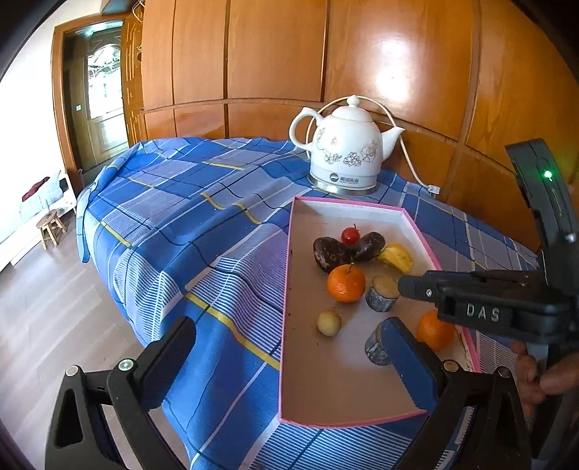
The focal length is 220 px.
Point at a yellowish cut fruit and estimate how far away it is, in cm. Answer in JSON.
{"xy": [328, 324], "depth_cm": 18.2}
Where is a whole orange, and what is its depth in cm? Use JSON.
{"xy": [346, 280], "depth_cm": 20.3}
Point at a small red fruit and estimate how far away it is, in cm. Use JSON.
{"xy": [350, 235], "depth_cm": 27.7}
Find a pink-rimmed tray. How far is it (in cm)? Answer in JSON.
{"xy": [330, 385], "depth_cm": 15.6}
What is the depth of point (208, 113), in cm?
71.9
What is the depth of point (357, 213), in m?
0.339
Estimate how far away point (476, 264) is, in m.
0.285
